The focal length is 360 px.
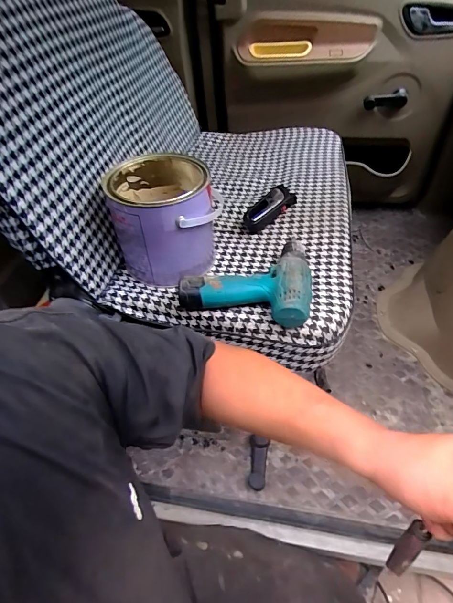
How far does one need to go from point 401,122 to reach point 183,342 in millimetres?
997

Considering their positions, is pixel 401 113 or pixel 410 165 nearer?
pixel 401 113

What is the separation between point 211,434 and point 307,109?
923 mm

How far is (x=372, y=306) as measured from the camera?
3.156 ft

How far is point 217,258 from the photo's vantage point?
25.70 inches

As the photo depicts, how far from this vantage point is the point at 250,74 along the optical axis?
0.985m

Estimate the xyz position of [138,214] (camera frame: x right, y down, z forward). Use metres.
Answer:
(-0.122, -0.120, 0.503)

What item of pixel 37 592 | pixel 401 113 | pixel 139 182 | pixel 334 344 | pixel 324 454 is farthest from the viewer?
pixel 401 113

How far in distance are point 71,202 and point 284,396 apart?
401 mm

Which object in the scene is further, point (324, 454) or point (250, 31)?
point (250, 31)

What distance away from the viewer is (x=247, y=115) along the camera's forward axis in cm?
106.9

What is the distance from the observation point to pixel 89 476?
10.11 inches

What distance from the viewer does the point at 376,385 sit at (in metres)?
0.815

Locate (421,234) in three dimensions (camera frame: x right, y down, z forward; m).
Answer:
(0.617, -0.211, 1.153)

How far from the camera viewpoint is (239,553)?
54.4cm

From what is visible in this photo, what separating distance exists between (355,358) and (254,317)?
43.5 cm

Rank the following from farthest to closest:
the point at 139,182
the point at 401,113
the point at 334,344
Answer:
1. the point at 401,113
2. the point at 139,182
3. the point at 334,344

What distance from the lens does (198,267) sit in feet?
2.014

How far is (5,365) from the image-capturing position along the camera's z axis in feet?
0.780

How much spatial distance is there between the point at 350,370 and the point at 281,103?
2.500 ft

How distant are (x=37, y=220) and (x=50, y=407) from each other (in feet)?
1.031

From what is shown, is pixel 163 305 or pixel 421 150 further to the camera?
pixel 421 150

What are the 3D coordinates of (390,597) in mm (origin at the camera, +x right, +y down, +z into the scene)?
(339, 614, 754)
